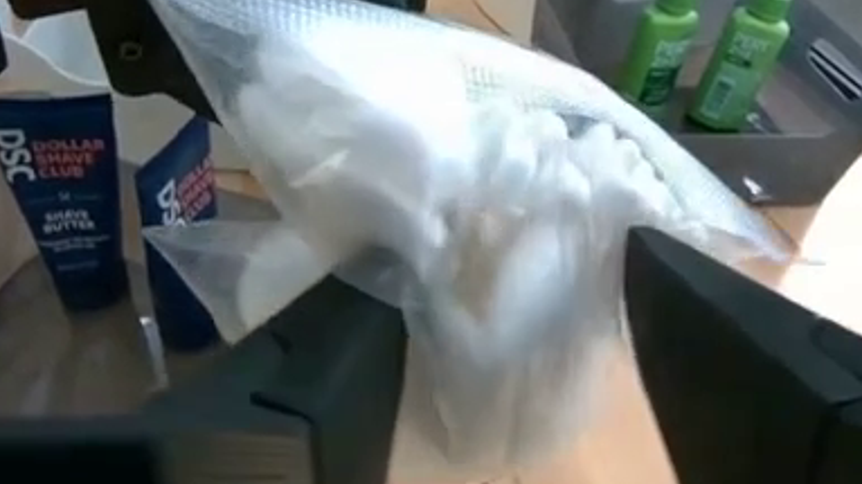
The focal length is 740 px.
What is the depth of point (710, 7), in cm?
48.0
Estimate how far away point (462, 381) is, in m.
0.10
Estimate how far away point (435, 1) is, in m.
0.59
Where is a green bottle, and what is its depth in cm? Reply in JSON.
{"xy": [759, 28], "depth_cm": 44.7}
